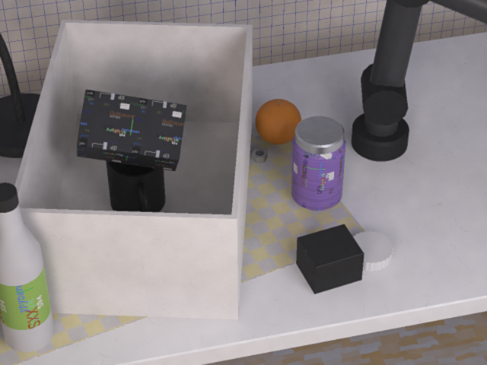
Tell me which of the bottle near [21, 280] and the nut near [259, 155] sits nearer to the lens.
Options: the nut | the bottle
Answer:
the bottle
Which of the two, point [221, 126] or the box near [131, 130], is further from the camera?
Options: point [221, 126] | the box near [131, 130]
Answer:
point [221, 126]
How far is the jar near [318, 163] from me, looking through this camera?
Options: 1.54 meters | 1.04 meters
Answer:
1.54 meters
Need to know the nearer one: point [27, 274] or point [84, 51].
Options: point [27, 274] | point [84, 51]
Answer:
point [27, 274]
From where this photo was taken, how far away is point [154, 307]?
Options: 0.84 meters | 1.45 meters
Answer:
1.45 meters
